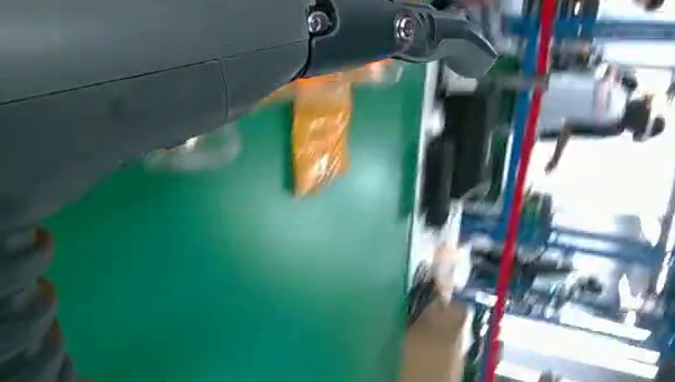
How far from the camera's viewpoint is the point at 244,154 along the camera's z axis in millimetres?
425

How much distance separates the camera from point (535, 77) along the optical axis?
2.067 metres

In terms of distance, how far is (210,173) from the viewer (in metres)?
0.390

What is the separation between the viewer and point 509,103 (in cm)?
226.5

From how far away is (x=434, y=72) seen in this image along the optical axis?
929mm
